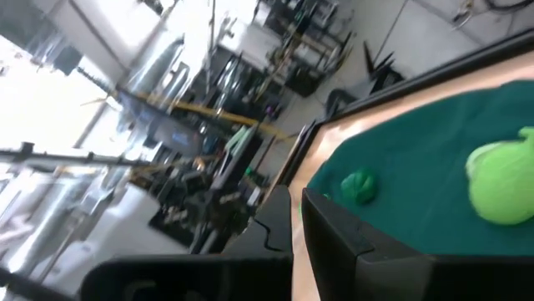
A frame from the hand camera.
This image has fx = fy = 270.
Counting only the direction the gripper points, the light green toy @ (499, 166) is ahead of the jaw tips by 3.6 inches.
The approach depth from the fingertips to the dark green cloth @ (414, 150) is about 9.6 inches.
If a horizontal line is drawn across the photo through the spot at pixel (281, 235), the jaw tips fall above it.
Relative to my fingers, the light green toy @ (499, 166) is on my right.
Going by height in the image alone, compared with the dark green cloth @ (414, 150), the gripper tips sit lower.
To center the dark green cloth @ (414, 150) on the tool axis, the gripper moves 7.5 inches to the right and 2.7 inches down.
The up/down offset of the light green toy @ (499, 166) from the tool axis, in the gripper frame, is 1.0 inches down.
